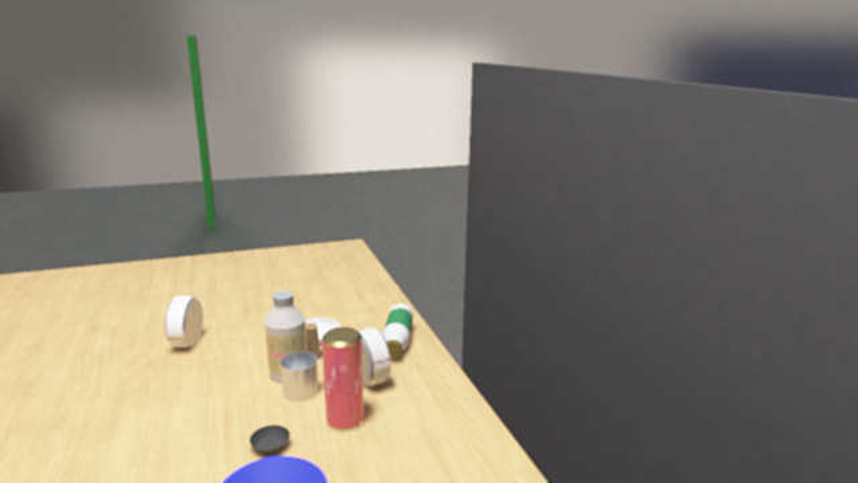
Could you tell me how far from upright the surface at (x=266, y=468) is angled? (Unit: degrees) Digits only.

45

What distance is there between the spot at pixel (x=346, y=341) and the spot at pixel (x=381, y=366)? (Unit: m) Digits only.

0.127

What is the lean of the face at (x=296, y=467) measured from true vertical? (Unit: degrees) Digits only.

46

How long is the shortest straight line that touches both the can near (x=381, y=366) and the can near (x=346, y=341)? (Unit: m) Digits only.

0.040

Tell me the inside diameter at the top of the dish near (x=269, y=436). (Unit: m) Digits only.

0.049

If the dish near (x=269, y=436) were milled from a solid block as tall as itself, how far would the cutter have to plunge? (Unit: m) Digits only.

0.011

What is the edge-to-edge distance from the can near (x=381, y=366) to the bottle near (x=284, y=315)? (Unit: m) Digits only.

0.065

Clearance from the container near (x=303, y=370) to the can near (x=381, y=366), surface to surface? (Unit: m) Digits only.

0.059

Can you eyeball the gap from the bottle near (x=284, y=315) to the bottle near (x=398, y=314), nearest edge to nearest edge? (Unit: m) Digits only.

0.121

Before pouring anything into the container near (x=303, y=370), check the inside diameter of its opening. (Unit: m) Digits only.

0.052

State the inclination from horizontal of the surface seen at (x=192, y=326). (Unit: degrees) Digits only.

90

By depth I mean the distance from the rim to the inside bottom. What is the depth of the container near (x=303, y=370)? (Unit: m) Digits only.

0.045

